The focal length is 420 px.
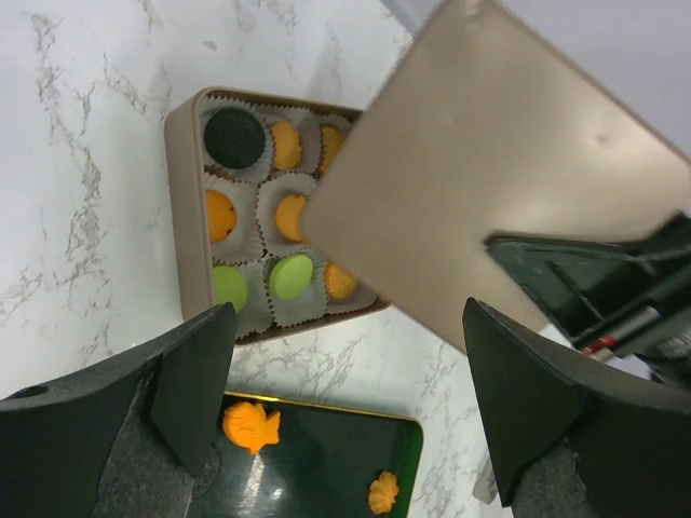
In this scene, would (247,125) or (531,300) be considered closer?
(531,300)

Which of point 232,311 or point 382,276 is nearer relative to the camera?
point 232,311

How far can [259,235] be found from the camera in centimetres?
34.7

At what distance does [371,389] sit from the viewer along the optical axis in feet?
1.536

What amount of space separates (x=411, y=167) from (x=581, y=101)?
0.101 m

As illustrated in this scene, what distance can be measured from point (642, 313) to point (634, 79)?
1.307 feet

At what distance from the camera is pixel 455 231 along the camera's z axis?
27.0 centimetres

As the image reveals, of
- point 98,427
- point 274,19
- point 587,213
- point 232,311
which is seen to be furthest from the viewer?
point 274,19

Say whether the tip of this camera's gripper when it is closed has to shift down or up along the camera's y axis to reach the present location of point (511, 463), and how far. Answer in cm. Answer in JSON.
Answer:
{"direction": "down", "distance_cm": 3.2}

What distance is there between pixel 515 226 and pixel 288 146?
20.2 centimetres

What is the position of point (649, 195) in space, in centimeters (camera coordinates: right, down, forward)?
(17.5, -3.8, 24.7)

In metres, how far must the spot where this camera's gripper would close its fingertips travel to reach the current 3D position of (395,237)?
0.136

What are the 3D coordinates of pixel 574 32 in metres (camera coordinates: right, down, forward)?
(0.247, -0.252, 0.463)

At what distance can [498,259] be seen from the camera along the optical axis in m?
0.264

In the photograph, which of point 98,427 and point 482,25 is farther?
point 482,25

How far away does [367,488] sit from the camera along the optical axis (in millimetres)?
462

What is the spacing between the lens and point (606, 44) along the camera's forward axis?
46.8 cm

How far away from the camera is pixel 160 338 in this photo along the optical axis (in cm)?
11.0

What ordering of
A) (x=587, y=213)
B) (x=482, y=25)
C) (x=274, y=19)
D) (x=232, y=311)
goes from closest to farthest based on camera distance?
1. (x=232, y=311)
2. (x=482, y=25)
3. (x=587, y=213)
4. (x=274, y=19)

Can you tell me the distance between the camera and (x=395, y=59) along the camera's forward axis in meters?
0.484

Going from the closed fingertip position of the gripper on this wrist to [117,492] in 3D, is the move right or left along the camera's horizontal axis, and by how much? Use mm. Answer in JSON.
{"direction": "left", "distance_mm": 42}

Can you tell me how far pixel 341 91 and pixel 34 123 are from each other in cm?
26.8

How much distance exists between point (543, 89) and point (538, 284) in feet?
0.378

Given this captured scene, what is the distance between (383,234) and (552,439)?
20.3 cm

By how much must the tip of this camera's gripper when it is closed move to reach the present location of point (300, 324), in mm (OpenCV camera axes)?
(-43, 37, 220)

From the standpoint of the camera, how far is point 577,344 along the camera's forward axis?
0.856ft

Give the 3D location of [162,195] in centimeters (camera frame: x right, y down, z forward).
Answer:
(-14.4, -4.9, 32.0)
